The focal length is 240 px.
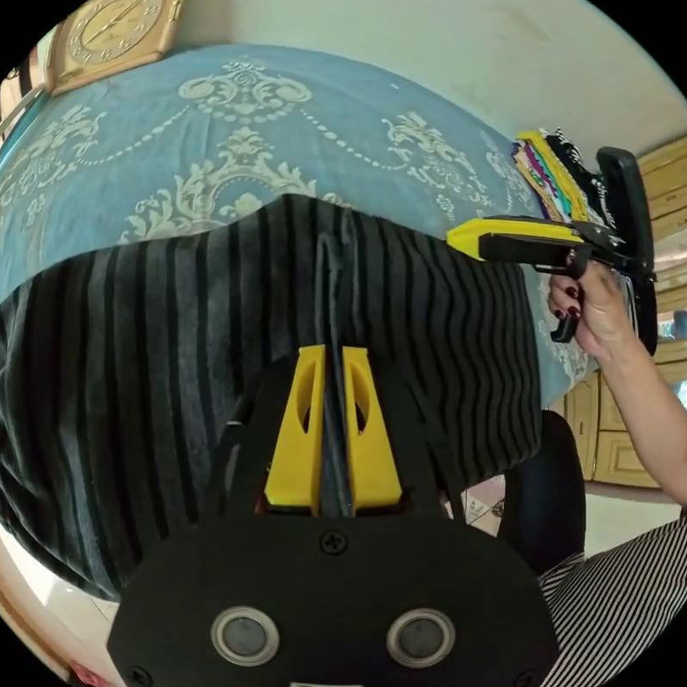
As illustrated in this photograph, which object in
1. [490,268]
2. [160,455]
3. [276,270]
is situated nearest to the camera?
[160,455]

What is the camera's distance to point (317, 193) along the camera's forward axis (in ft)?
1.339

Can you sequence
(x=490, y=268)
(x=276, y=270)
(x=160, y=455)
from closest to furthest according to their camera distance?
1. (x=160, y=455)
2. (x=276, y=270)
3. (x=490, y=268)

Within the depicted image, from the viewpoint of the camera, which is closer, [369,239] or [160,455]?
[160,455]

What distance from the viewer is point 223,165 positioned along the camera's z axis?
1.138 ft

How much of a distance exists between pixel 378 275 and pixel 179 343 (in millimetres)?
278

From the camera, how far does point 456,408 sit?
0.358 meters

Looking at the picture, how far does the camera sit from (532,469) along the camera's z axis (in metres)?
0.535

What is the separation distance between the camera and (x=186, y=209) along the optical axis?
1.021 ft

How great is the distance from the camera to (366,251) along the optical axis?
0.347 meters

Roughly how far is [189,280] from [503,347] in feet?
1.744

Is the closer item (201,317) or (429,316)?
(201,317)

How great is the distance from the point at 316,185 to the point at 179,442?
473 millimetres

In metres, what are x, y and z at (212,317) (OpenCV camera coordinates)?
(-0.149, -0.031, 0.256)

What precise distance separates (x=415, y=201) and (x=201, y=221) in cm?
45.2

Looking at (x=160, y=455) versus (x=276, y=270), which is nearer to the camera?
(x=160, y=455)

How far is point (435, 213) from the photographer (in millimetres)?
527

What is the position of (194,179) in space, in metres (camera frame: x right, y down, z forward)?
(-0.253, -0.292, 0.323)

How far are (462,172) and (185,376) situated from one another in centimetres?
93.5

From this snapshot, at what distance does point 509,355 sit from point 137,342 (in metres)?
0.606

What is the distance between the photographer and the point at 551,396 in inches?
24.44

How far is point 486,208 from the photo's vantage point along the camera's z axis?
2.130 ft

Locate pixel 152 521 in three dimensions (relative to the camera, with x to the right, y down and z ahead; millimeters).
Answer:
(-218, 200, 176)
